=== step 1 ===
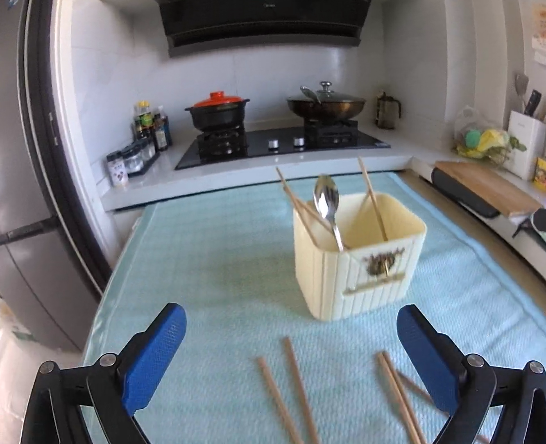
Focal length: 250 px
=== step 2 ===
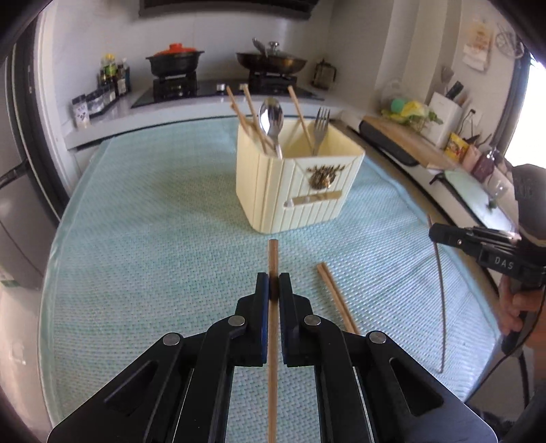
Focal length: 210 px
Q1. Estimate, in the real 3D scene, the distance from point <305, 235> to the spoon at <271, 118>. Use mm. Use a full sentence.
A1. The Euclidean distance from point <305, 235> to the spoon at <271, 118> measures 186 millimeters.

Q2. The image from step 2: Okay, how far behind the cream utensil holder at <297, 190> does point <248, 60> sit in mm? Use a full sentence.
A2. The range offset of point <248, 60> beyond the cream utensil holder at <297, 190> is 408 millimeters.

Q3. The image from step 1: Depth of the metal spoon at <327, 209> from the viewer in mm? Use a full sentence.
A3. Looking through the camera, the metal spoon at <327, 209> is about 355 millimeters away.

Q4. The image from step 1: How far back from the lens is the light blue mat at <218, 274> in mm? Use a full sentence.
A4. Seen from the camera, the light blue mat at <218, 274> lies at a depth of 430 millimeters.

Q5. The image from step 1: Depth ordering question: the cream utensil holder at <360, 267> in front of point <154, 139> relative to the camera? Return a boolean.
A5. True

